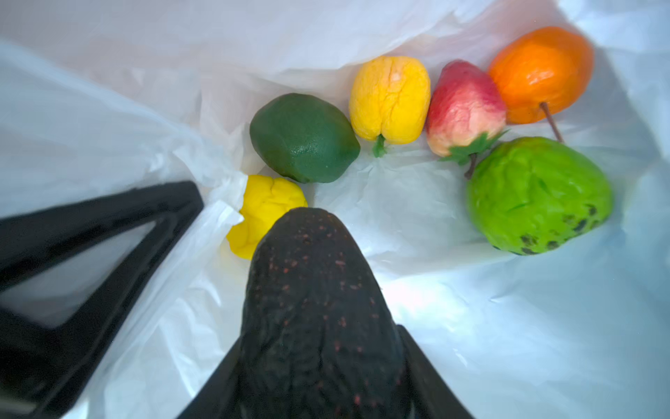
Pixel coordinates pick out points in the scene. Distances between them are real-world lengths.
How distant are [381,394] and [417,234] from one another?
16.0 cm

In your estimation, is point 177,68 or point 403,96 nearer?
point 403,96

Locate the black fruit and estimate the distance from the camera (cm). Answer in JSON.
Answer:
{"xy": [315, 308], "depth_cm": 7.5}

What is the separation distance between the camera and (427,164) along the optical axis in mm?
213

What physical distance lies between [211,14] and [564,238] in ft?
1.207

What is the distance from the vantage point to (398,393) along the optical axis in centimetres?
6.8

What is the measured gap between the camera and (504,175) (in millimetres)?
145

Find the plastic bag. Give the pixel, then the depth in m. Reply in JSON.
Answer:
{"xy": [471, 326], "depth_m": 0.197}

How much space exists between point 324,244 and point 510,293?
7.53 inches

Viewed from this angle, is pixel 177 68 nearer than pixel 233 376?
No

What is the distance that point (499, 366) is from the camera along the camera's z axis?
19.1 centimetres

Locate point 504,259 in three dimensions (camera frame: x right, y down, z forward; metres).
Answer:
(0.148, 0.042, 0.197)

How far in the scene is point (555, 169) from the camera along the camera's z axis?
0.132m

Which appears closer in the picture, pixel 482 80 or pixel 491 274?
pixel 482 80

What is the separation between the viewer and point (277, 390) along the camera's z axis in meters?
0.065

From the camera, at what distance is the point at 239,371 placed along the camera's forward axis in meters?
0.071

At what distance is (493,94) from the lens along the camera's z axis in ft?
0.500

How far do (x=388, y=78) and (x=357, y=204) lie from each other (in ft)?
0.328

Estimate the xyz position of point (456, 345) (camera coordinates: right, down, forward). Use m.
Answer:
(0.108, 0.110, 0.198)
